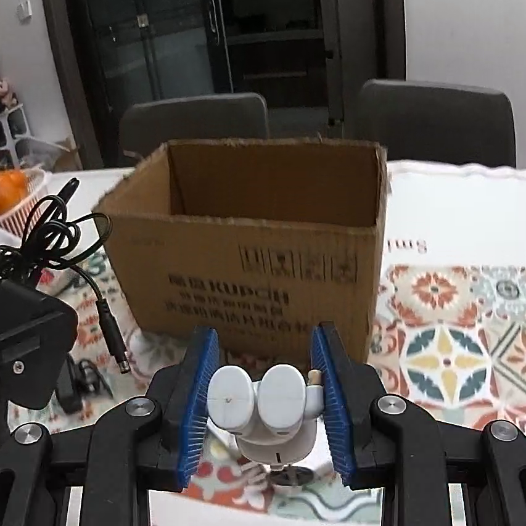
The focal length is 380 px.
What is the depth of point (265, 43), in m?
3.07
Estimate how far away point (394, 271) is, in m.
0.41
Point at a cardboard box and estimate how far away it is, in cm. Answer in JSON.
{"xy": [258, 242], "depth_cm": 25.3}
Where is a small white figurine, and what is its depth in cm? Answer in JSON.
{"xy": [272, 414], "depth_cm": 9.1}
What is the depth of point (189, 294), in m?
0.31
